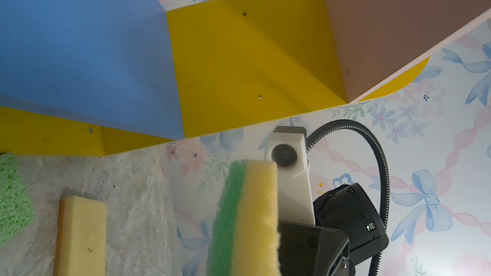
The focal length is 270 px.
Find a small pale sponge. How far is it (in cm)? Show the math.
Location: (80, 247)
Opposite edges: (56, 252), (105, 257)
Apparent span = √((105 − 56)² + (257 − 252)²) = 49 px
True span ≈ 6.4 cm
Distance = focal length × true span / apparent span = 270 × 6.4 / 49 = 35.3 cm
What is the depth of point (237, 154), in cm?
79.2
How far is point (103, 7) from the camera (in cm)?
24.9
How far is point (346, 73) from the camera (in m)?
0.381
